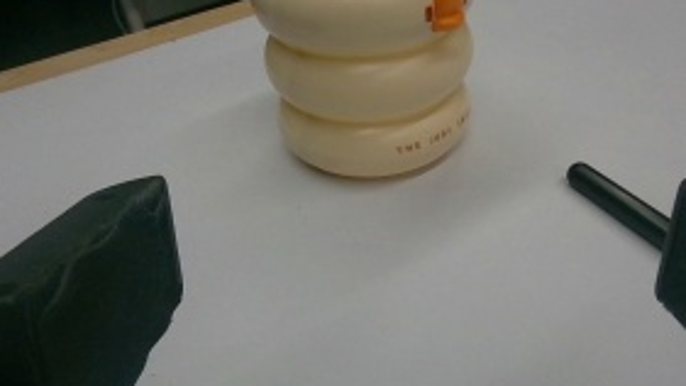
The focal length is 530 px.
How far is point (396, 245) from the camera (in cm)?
23.4
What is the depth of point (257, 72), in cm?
37.4
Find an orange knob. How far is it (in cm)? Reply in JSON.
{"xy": [447, 1], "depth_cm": 21.5}
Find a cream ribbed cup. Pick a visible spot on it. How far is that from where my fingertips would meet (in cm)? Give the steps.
Where the fingertips would meet: pixel (430, 232), depth ≈ 11.2 cm
Cream ribbed cup: pixel (372, 45), depth ≈ 21.9 cm
Forward = object depth − fingertip depth = 21.9 − 11.2 = 10.7 cm
Right of the fingertips ≈ -1.5 cm
Down from the fingertips ≈ -7.5 cm
Straight-line distance = √(forward² + right² + down²) = √(10.7² + (-1.5)² + (-7.5)²) = 13.2 cm
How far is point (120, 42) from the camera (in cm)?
47.5
